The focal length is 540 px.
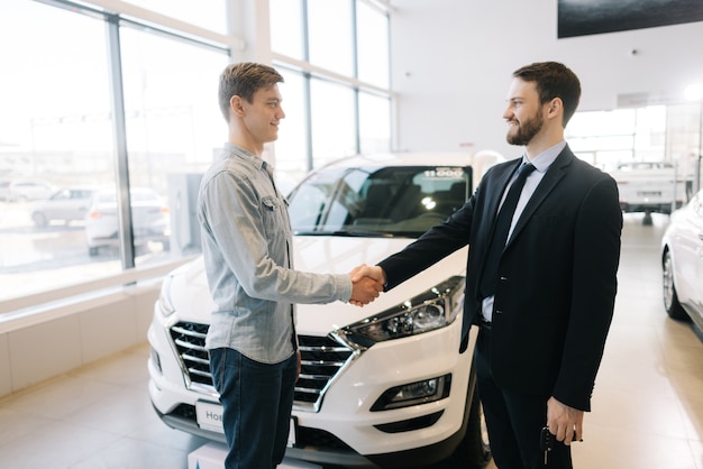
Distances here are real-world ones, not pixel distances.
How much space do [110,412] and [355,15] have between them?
9.89m

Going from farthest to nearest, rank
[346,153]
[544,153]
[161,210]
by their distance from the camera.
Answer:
1. [346,153]
2. [161,210]
3. [544,153]

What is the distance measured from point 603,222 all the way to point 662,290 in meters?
5.46

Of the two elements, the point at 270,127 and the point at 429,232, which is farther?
the point at 429,232

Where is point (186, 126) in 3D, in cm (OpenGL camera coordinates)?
(-184, 121, -605)

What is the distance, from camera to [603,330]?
4.42 ft

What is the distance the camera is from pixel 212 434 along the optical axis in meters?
2.15

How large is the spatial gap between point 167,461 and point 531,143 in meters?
2.22

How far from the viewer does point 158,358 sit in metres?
2.39

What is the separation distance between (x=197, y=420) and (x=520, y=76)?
174 centimetres

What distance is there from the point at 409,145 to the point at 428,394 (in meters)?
11.7

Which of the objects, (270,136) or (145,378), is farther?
(145,378)

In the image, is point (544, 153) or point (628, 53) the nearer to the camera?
point (544, 153)

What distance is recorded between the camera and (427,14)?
12633 millimetres

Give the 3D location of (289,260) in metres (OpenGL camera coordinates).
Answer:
(-0.19, -0.08, -1.63)

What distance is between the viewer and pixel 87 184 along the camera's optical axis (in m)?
4.63

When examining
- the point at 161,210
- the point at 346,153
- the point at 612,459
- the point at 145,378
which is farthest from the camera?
the point at 346,153

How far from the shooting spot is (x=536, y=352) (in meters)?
1.43

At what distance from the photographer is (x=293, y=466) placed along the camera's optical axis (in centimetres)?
210

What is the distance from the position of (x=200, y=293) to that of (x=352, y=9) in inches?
399

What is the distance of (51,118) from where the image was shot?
434 centimetres

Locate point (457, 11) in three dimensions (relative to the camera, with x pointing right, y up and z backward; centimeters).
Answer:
(244, 512, -1245)

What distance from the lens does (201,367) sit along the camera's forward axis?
2.19 m
